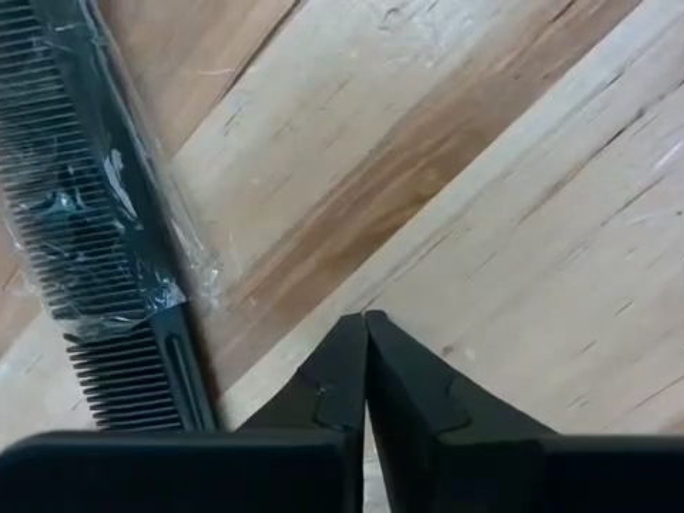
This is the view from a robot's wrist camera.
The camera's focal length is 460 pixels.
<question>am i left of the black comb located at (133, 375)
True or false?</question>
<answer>false</answer>
